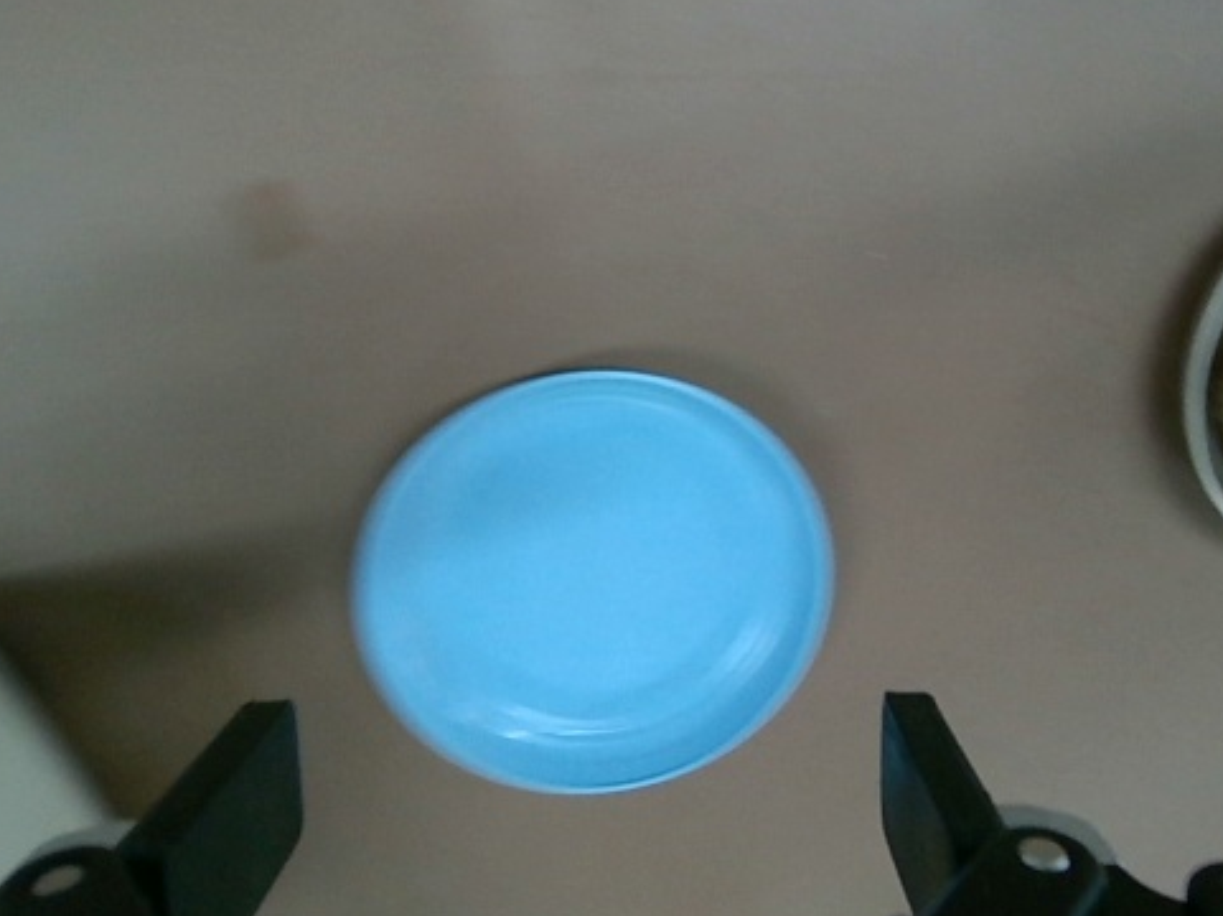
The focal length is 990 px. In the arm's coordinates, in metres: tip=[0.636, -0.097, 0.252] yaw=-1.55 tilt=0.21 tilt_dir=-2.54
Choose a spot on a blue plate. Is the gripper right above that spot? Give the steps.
Blue plate: pixel (591, 596)
Spot straight below the gripper: (560, 338)
Error right in the picture ≈ 0.007 m
Error up in the picture ≈ -0.116 m
Picture right, in the arm's axes = (cos(yaw), sin(yaw)) = (cos(-1.55), sin(-1.55)) = (0.021, -1.000)
Picture up, in the arm's axes = (-sin(yaw), cos(yaw)) = (1.000, 0.021)
Move = error right × picture right + error up × picture up = 0.007 × (0.021, -1.000) + (-0.116) × (1.000, 0.021) = (-0.116, -0.009) m
Goal = tip + move = (0.636, -0.097) + (-0.116, -0.009) = (0.520, -0.106) m
Distance to move = √((-0.116)² + (-0.009)²) = 0.116 m
Lined up (within 0.02 m)? 0.116 ≥ 0.02, so no
